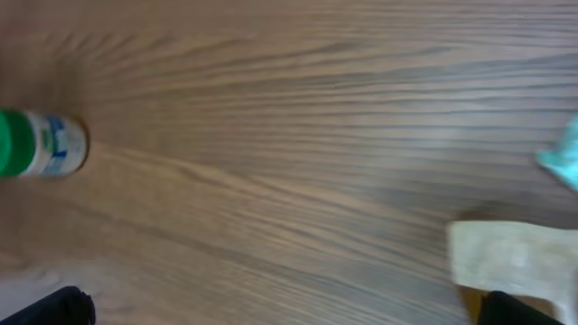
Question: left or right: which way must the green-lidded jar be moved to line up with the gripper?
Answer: right

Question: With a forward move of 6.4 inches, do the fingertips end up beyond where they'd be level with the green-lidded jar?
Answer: nope

